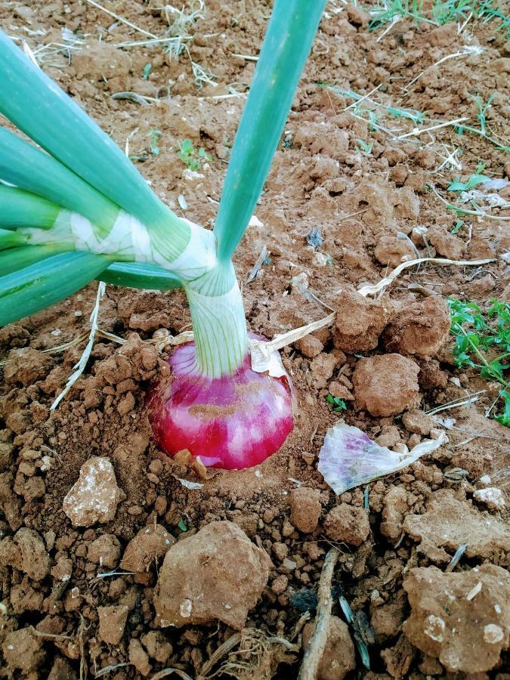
[request] How much does the twig on soil near (x=412, y=264) measure along its longest side? Answer in a sentence.
[reply] At full length, the twig on soil near (x=412, y=264) measures close to 3.7 inches.
[request] To grasp the onion neck near (x=217, y=321), what opening width is needed? Answer in a sentence.
[reply] The onion neck near (x=217, y=321) is roughly 1.1 inches across.
[request] Check whether the dirt clump near (x=211, y=577) measures more than 3.1 inches from side to side.
[reply] nope
[request] how far the onion neck near (x=217, y=321) from the dirt clump near (x=211, y=577)
Answer in a sentence.
[reply] The Euclidean distance from the onion neck near (x=217, y=321) to the dirt clump near (x=211, y=577) measures 5.0 inches.
